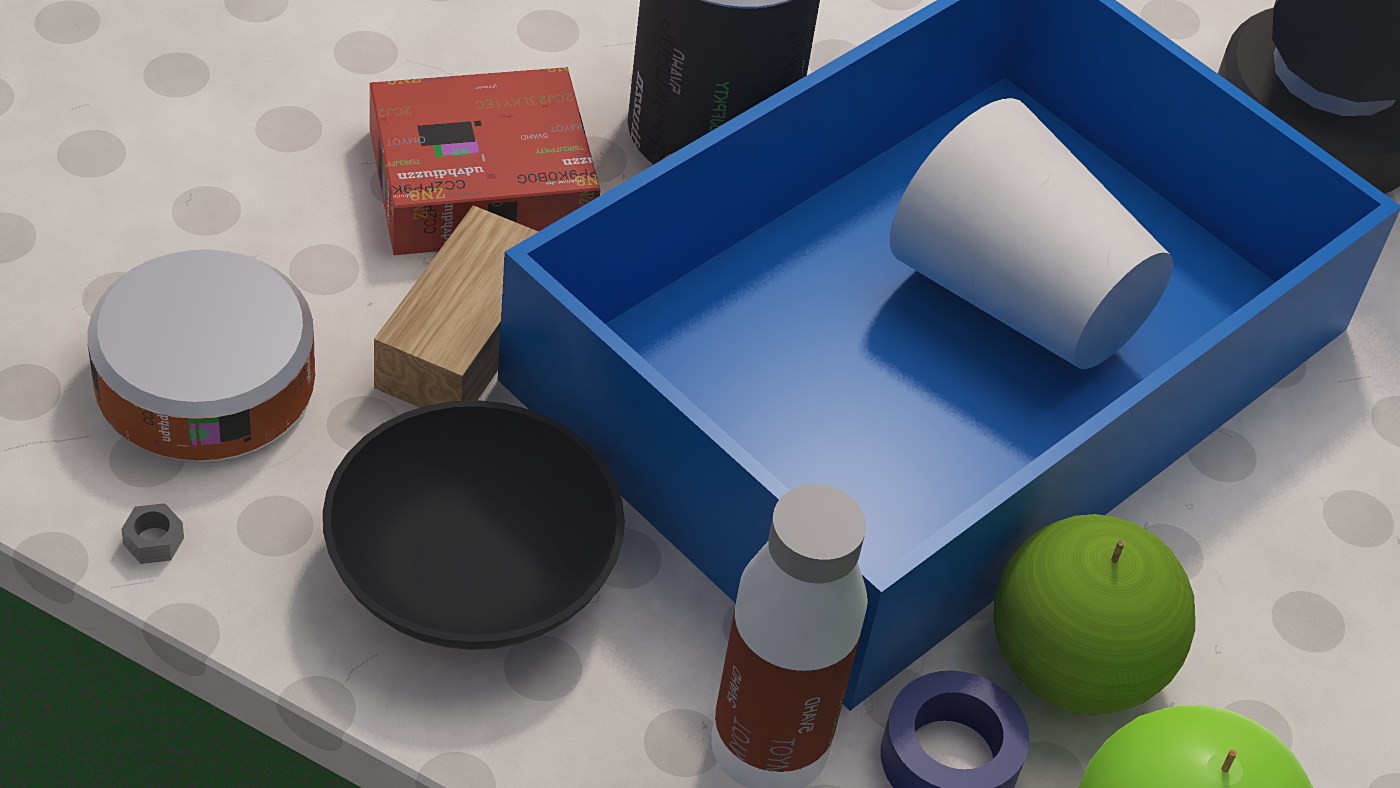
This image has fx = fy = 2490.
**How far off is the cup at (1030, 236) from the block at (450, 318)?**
9.0 inches

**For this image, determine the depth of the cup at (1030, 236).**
Somewhere near 38.3 inches.

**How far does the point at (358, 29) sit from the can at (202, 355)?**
Somewhere around 9.1 inches.

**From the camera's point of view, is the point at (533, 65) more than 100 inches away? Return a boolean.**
False

